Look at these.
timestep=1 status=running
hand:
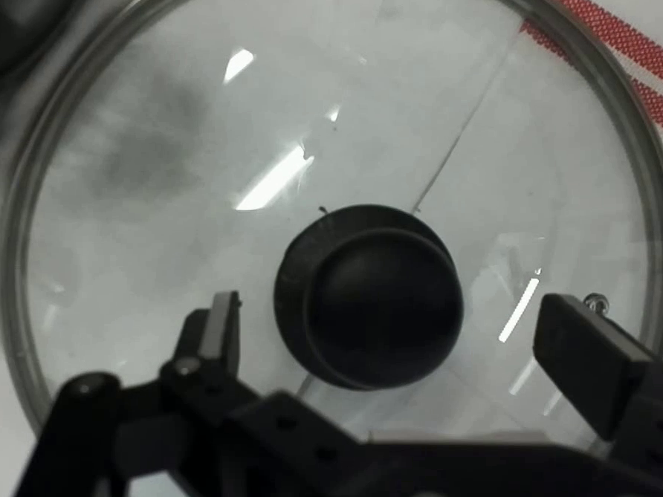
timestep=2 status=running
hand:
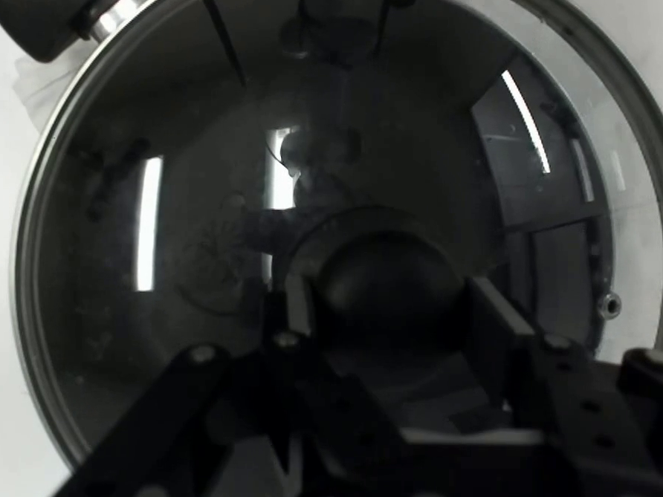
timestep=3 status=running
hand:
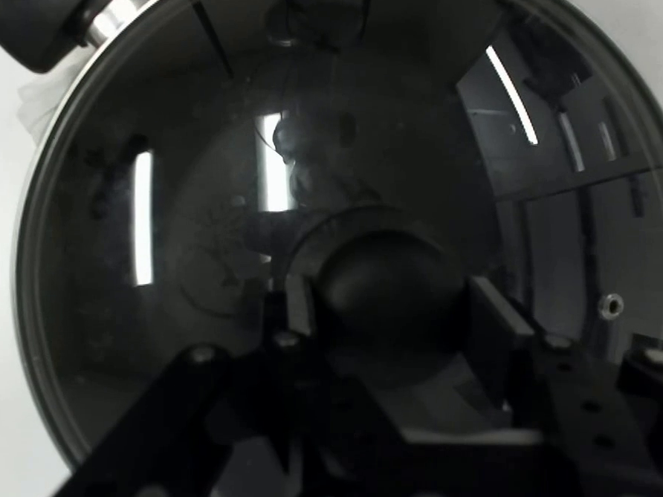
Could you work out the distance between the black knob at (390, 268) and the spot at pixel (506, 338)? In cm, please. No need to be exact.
About 4 cm.
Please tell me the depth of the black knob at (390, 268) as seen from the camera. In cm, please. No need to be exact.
It's 16 cm away.
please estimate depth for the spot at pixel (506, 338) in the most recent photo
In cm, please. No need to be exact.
14 cm or so.
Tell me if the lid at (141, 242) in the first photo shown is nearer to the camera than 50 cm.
Yes
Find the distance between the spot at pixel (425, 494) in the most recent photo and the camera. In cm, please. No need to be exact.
Roughly 8 cm.
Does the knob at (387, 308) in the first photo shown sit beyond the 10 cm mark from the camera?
Yes
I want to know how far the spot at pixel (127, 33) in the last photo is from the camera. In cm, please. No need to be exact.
About 20 cm from the camera.
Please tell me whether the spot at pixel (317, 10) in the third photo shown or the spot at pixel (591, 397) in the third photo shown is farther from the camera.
The spot at pixel (317, 10) in the third photo shown is farther.
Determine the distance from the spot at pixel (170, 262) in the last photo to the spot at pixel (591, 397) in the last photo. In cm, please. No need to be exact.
About 18 cm apart.
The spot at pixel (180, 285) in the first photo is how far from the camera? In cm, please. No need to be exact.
20 cm, roughly.
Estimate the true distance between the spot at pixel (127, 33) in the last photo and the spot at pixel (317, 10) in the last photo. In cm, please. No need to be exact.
It's about 8 cm.
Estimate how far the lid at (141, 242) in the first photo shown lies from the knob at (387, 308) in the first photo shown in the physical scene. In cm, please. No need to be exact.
Just about 10 cm.
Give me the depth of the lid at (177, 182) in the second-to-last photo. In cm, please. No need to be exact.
It's about 20 cm away.
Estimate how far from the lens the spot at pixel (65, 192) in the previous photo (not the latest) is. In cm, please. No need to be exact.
Around 20 cm.
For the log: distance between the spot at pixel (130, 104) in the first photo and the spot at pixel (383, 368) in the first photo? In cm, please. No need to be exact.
Roughly 13 cm in a straight line.
